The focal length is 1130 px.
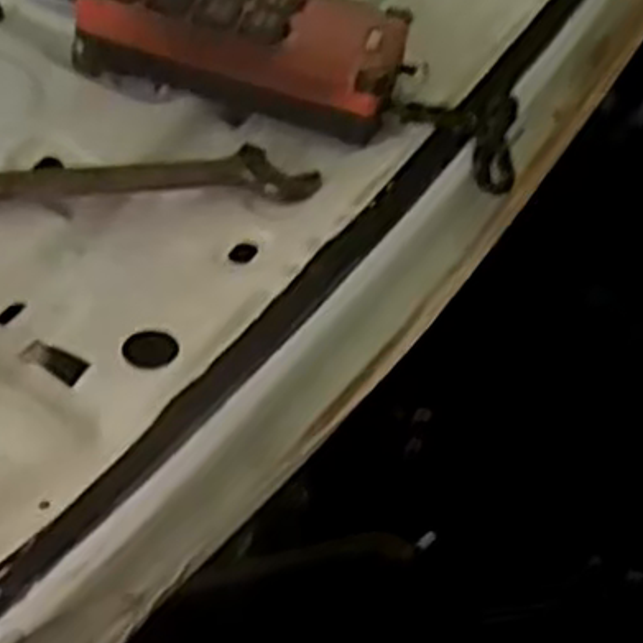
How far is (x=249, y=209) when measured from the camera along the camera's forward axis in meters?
0.537

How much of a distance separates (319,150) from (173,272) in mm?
113

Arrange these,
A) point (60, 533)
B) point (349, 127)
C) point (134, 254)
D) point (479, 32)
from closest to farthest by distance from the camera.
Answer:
point (60, 533)
point (134, 254)
point (349, 127)
point (479, 32)

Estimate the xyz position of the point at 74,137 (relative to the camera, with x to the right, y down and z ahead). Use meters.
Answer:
(-0.120, -0.089, 0.550)

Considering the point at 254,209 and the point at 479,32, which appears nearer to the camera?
the point at 254,209

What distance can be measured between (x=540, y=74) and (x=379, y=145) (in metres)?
0.109

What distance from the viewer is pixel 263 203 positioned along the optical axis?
1.771 feet

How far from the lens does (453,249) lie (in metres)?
0.568

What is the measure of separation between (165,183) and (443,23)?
0.697 feet

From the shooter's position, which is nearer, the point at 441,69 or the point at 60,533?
the point at 60,533

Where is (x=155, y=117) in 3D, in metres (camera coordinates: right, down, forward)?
(-0.084, -0.103, 0.574)

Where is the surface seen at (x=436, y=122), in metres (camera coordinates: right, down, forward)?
(0.057, -0.099, 0.573)

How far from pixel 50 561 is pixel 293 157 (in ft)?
0.840

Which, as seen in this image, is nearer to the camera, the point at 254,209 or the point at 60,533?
the point at 60,533

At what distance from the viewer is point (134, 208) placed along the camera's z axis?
52.7 centimetres

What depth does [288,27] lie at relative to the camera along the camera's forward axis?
57.0 cm

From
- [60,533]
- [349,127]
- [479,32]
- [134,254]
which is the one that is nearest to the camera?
[60,533]

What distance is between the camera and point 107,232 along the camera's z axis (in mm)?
516

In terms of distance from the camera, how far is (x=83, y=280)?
1.636ft

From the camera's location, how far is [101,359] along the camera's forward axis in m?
0.472

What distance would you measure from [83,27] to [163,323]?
6.74 inches

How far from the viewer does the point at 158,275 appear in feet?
1.666

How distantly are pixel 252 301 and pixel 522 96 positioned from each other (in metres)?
0.196
